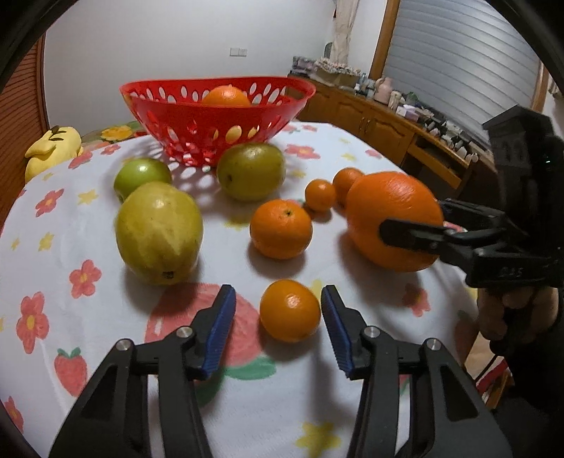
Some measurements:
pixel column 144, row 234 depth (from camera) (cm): 9.8
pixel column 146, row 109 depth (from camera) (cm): 14.0
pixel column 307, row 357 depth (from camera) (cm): 11.6
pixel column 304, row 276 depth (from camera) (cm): 15.8
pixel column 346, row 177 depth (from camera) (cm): 20.8
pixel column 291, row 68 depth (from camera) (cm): 180.8
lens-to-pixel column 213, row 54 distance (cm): 136.3
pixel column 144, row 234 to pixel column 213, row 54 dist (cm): 211.9
